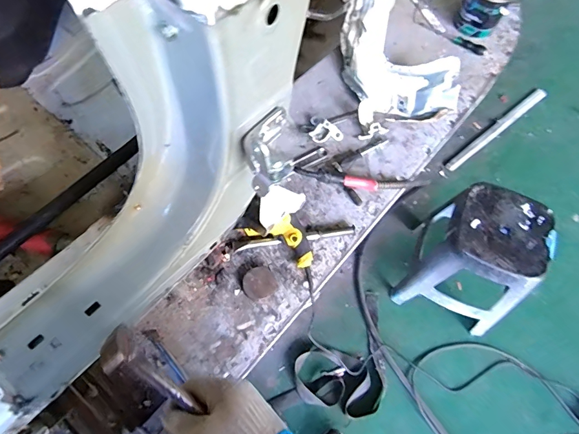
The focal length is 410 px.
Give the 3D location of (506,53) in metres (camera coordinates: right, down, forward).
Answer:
(0.785, -0.589, 1.473)

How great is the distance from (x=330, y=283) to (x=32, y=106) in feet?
3.735

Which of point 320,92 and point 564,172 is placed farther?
point 564,172

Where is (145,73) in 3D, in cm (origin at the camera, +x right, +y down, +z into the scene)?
(-14.4, -14.3, 40.6)

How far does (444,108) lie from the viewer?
4.168 feet

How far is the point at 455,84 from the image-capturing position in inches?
50.16

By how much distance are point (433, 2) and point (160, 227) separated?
1504 mm

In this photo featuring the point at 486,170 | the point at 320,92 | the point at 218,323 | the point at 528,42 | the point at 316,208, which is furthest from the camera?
the point at 528,42

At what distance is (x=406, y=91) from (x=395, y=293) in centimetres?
74.6

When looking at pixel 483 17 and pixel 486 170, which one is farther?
pixel 486 170

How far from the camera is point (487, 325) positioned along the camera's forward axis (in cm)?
146.4

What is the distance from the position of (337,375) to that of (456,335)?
1.583 ft

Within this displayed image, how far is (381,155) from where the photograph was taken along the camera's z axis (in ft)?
4.040

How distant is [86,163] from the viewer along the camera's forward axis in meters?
0.746

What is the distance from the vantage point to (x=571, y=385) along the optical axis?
1.487 m

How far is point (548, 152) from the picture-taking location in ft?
6.417

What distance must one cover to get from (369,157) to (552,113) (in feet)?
4.706

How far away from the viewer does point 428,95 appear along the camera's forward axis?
1301 millimetres

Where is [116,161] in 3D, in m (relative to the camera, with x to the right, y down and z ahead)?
(-0.299, -0.097, 0.705)

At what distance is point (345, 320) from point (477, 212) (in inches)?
24.02

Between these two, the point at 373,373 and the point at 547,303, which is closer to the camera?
the point at 373,373

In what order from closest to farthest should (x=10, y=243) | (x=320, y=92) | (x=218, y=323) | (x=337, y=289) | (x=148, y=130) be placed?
(x=148, y=130) < (x=10, y=243) < (x=218, y=323) < (x=320, y=92) < (x=337, y=289)

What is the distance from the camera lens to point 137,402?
0.888m
